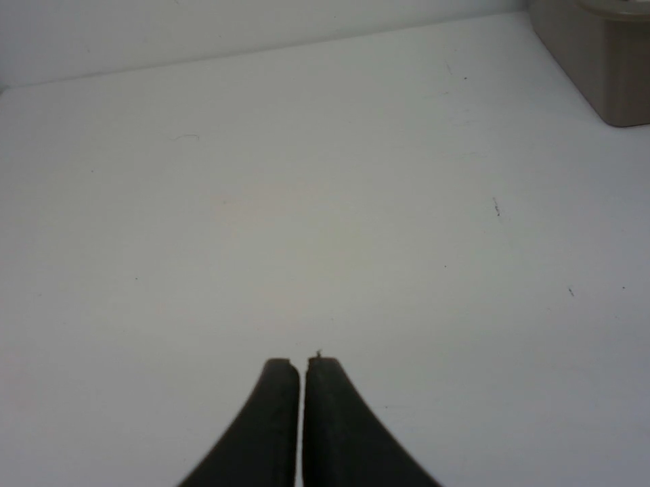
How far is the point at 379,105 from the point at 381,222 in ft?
0.441

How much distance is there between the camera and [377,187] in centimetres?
39.2

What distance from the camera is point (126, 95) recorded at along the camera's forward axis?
52.6 cm

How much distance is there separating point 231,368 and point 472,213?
0.550ft

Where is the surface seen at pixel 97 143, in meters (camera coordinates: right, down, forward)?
(-0.179, -0.079, 0.472)

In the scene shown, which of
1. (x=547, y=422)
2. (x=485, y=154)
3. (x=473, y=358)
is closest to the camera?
(x=547, y=422)

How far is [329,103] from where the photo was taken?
477mm

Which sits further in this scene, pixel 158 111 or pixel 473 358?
pixel 158 111

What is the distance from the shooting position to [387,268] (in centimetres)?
33.7

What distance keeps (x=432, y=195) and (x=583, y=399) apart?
15.4 centimetres

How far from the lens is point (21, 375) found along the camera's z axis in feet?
1.005

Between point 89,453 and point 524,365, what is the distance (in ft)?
0.658

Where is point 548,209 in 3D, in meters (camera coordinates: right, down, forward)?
(0.128, -0.019, 0.359)

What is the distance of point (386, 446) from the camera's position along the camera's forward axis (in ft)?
0.275

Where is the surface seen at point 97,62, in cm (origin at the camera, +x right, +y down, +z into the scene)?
(-20.9, -16.7, 55.7)

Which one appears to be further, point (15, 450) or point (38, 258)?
point (38, 258)

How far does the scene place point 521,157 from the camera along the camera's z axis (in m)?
0.399

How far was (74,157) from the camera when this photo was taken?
0.460m

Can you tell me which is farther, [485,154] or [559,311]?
[485,154]

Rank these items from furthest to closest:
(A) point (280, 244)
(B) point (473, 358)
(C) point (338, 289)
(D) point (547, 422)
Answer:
(A) point (280, 244)
(C) point (338, 289)
(B) point (473, 358)
(D) point (547, 422)

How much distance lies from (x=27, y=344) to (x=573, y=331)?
10.96 inches

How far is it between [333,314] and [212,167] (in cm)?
16.8

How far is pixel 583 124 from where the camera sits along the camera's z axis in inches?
16.46
